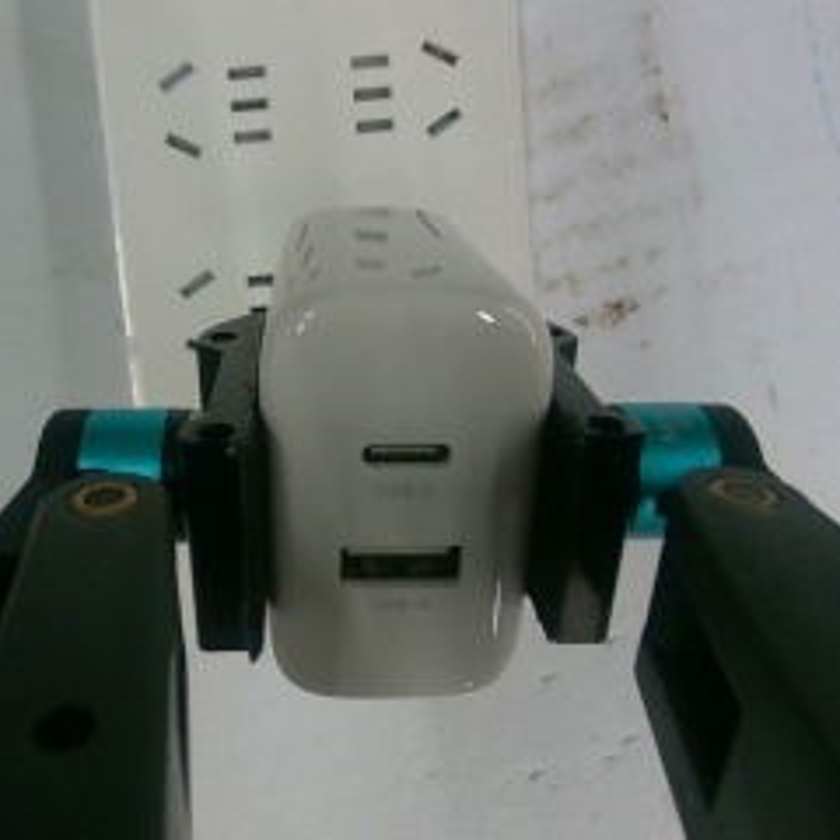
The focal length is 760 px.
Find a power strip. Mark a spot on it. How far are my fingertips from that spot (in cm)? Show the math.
Where the fingertips would meet: pixel (378, 463), depth ~ 11.2 cm
Power strip: pixel (288, 106), depth ~ 15.5 cm
Forward = object depth - fingertip depth = 15.5 - 11.2 = 4.3 cm
Right of the fingertips ~ -1.5 cm
Down from the fingertips ~ -7.0 cm
Total distance = sqrt(forward**2 + right**2 + down**2) = sqrt(4.3**2 + (-1.5)**2 + (-7.0)**2) = 8.4 cm
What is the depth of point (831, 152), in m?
0.185
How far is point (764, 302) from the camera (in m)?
0.189
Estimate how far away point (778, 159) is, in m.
0.185
